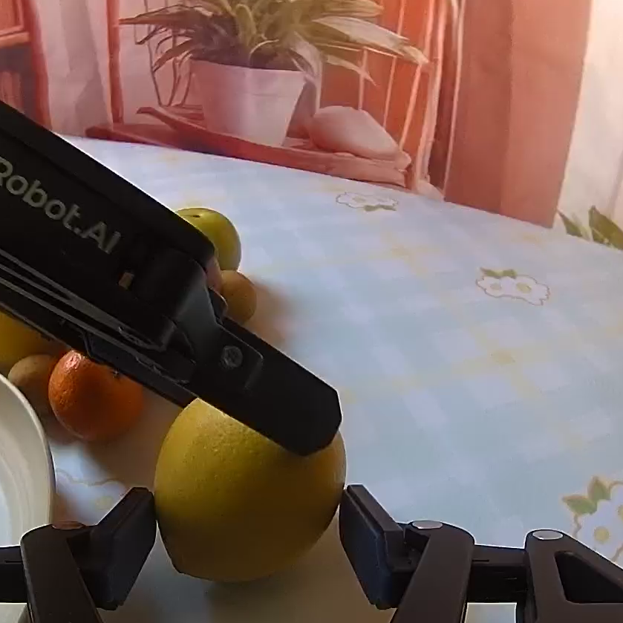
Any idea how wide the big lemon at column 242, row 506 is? Width-wise, the big lemon at column 242, row 506 comes in at 4.4 centimeters.
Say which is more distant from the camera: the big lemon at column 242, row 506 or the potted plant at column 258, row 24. Between the potted plant at column 258, row 24 and the big lemon at column 242, row 506, the one that lies farther from the camera is the potted plant.
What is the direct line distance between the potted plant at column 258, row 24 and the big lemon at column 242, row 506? Between the potted plant at column 258, row 24 and the big lemon at column 242, row 506, the distance is 51.1 centimeters.
